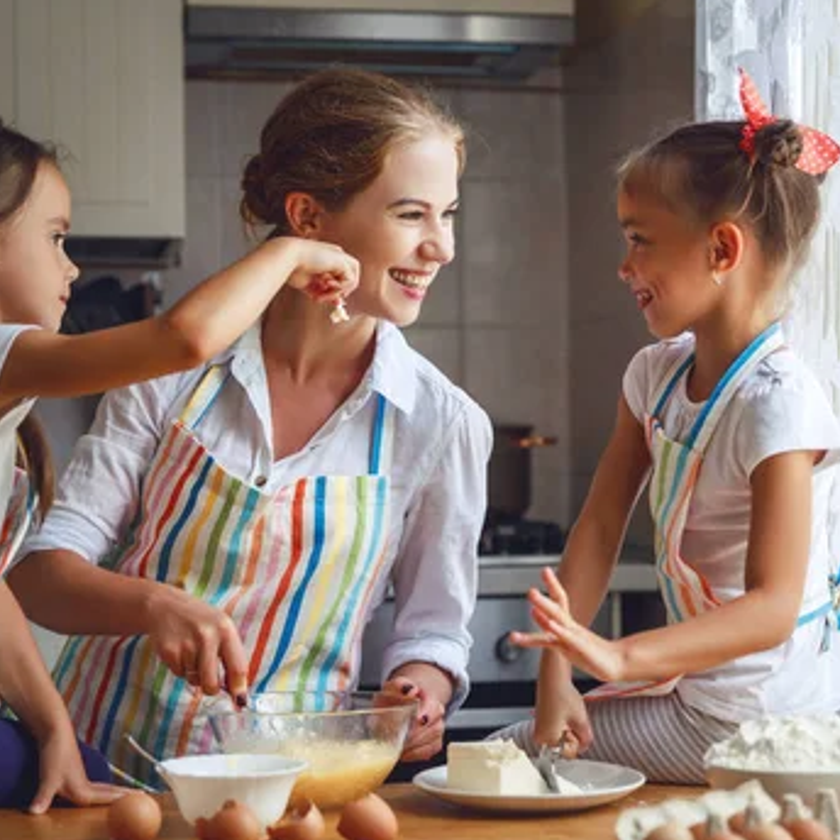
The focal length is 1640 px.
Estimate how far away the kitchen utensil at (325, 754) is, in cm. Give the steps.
Edges: (210, 725), (408, 736)
True span: about 17.4 cm
Span in the image = sqrt((408 - 210)^2 + (736 - 725)^2) = 198 px
Depth = focal length * true span / span in the image = 1640 * 17.4 / 198 = 144.1 cm
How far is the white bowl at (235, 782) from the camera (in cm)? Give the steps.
Edges: (159, 769), (302, 771)
True span: about 11.5 cm
Span in the image = sqrt((302 - 159)^2 + (771 - 769)^2) = 143 px
Depth = focal length * true span / span in the image = 1640 * 11.5 / 143 = 131.9 cm
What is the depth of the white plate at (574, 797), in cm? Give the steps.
Edges: (416, 788), (645, 777)
True span: about 20.0 cm
Span in the image = sqrt((645 - 416)^2 + (788 - 777)^2) = 229 px
Depth = focal length * true span / span in the image = 1640 * 20.0 / 229 = 143.2 cm
